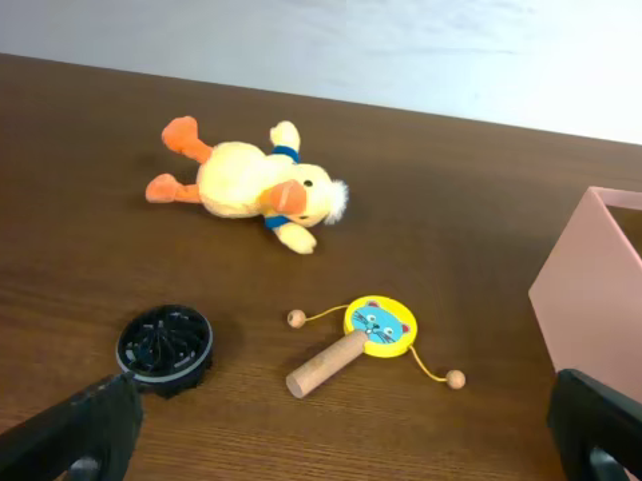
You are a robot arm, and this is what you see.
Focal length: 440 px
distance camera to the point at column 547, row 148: 54.4 cm.
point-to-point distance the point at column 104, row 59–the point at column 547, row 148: 60.4 cm.
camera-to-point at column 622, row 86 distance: 53.7 cm.
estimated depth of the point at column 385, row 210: 40.5 cm.
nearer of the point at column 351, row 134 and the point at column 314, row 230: The point at column 314, row 230.
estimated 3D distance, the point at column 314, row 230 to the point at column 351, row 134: 19.4 cm.
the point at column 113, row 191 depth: 39.3 cm.
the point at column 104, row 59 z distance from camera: 60.5 cm.
